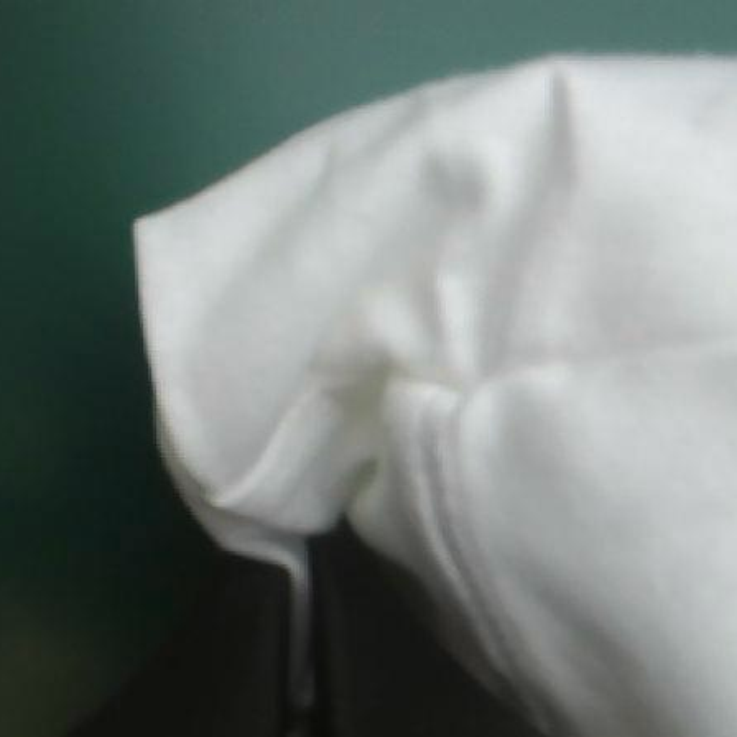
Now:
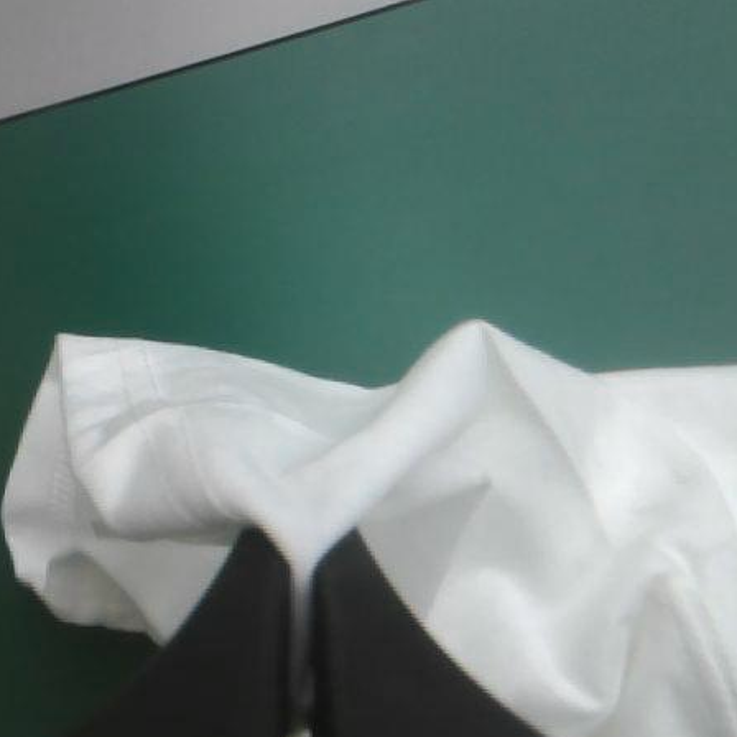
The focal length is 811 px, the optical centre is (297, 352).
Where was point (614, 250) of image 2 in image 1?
out of view
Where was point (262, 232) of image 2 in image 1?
out of view
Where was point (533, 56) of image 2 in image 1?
out of view
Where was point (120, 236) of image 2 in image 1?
out of view
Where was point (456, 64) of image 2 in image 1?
out of view
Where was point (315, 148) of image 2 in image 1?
out of view
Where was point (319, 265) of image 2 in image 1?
out of view
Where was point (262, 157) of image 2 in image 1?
out of view
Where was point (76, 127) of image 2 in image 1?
out of view
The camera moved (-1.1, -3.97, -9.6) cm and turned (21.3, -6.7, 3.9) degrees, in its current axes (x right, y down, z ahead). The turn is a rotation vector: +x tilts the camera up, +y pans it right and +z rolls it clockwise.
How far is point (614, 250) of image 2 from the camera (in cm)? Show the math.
In image 1: out of view, so can't triangulate
Depth ≈ 25.2 cm
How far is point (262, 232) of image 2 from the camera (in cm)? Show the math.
In image 1: out of view, so can't triangulate
Depth ≈ 26.6 cm
